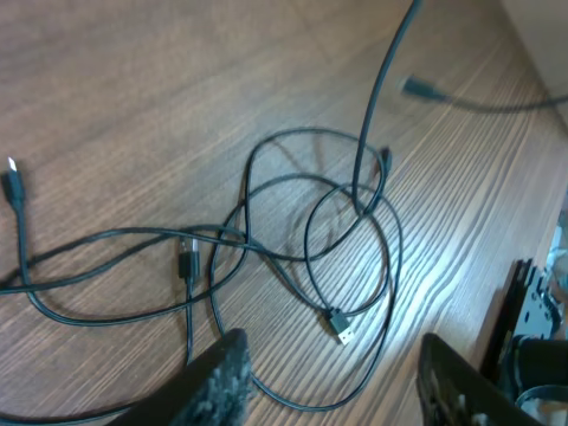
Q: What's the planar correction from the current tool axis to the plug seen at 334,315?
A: 4 millimetres left, 140 millimetres down
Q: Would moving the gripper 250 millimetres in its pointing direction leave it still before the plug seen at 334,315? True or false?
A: False
